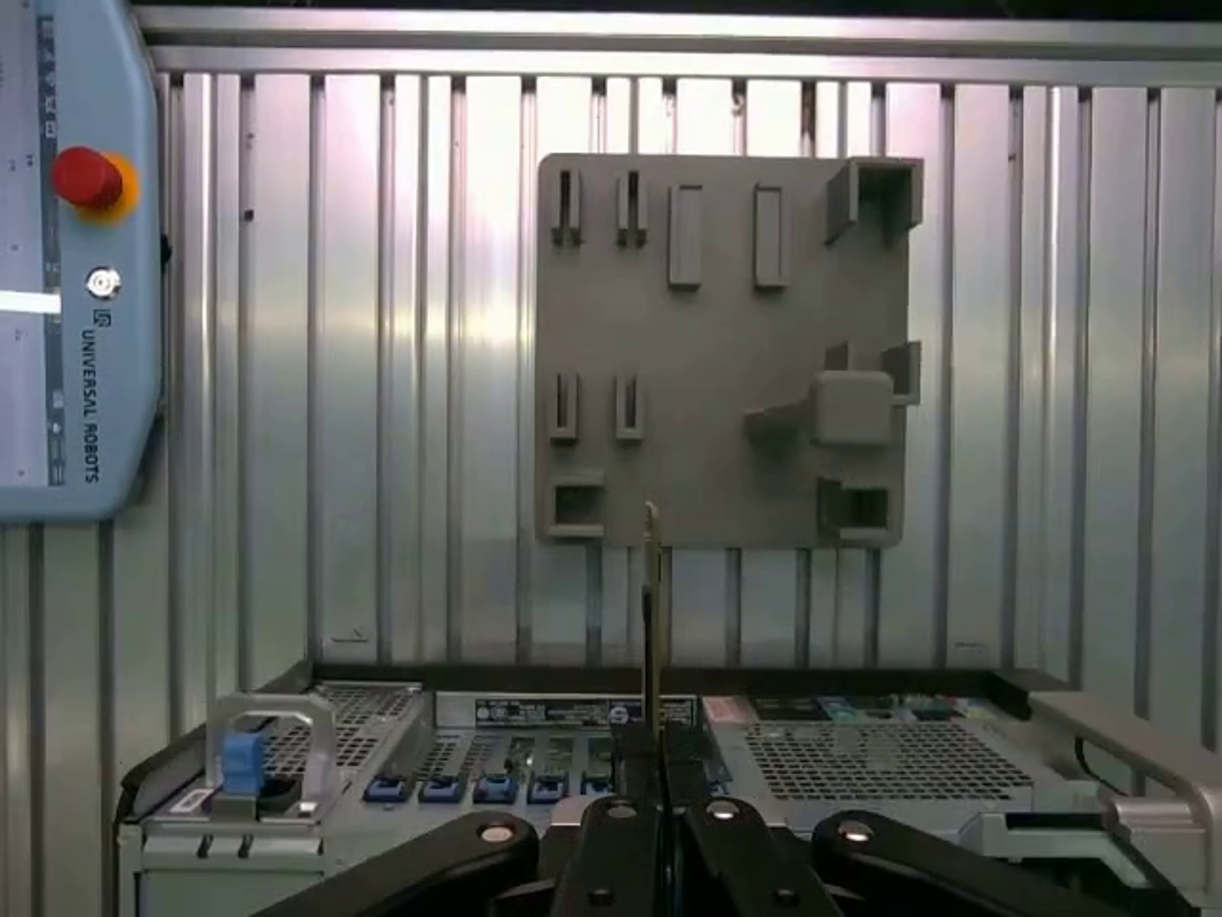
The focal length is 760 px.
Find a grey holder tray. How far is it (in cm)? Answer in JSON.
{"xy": [728, 362], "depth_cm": 42.1}
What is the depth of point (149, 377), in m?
0.394
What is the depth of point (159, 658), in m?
0.427
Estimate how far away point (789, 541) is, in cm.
42.5
